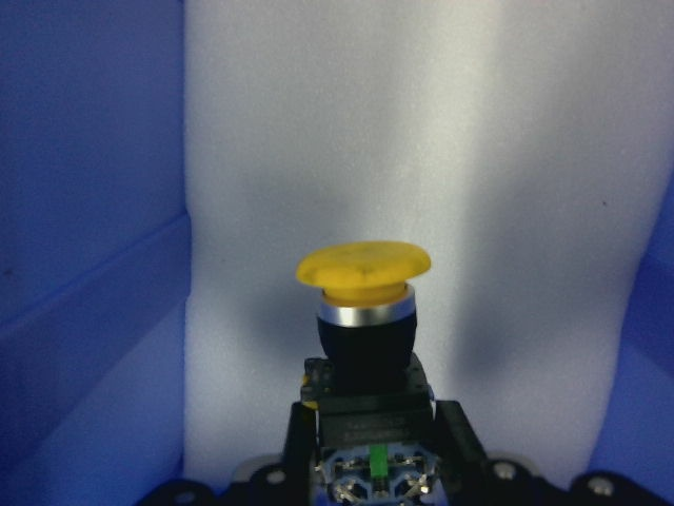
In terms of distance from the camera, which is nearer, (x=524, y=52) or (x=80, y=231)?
(x=80, y=231)

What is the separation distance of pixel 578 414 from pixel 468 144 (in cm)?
12.2

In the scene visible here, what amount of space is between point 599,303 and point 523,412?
0.180ft

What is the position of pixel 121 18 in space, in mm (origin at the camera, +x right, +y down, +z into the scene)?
(-57, -62, 129)

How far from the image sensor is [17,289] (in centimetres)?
9.8

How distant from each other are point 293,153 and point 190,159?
3.8cm

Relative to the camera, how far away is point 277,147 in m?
0.178

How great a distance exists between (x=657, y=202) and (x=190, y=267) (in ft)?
0.577

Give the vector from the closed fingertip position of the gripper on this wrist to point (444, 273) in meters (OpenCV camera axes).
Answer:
(0.029, -0.050, 0.029)

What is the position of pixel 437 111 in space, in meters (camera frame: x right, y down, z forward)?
(0.035, -0.050, 0.172)

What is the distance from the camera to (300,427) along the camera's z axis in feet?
0.455

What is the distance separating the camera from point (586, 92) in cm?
16.8

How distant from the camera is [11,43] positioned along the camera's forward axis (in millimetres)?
91

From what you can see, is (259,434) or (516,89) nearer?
(516,89)

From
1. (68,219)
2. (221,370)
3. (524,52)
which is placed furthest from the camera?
(221,370)

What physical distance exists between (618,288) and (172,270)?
167 millimetres

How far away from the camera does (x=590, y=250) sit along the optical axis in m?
0.184

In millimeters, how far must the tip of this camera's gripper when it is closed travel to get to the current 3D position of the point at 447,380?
53

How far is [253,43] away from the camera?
168 millimetres

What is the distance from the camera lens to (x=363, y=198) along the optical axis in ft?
0.599

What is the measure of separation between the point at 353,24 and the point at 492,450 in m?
0.180

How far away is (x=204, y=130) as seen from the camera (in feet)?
0.580

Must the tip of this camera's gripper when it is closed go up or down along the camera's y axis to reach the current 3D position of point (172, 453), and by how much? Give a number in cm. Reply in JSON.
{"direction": "down", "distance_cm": 2.5}

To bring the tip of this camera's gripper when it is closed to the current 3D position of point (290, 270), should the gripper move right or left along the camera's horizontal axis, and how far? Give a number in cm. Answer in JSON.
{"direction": "left", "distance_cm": 3.1}

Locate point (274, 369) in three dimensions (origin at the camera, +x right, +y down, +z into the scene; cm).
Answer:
(-2.7, 4.8, 20.4)

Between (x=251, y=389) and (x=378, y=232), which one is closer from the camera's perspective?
(x=378, y=232)

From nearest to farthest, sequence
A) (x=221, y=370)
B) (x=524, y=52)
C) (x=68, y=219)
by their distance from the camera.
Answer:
1. (x=68, y=219)
2. (x=524, y=52)
3. (x=221, y=370)
